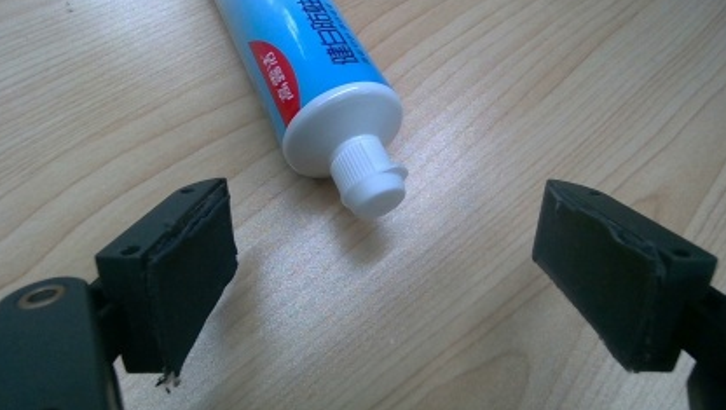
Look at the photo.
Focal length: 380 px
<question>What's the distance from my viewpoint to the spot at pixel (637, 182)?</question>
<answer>That's 13.9cm.</answer>
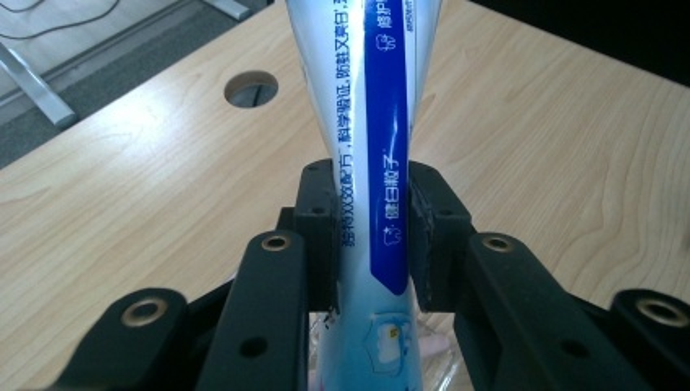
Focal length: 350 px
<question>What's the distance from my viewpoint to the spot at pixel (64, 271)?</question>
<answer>That's 23.2cm.</answer>
